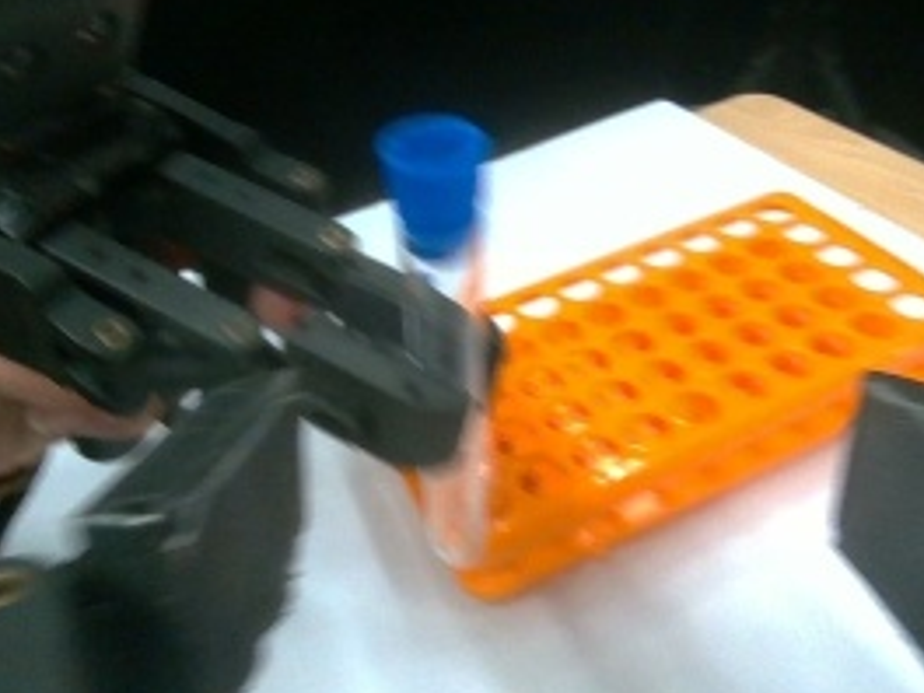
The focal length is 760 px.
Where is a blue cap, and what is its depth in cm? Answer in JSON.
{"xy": [432, 148], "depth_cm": 12.3}
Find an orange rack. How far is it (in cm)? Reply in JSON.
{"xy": [694, 348], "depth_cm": 32.2}
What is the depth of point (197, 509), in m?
0.067
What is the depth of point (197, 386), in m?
0.149
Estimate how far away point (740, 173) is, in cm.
50.3
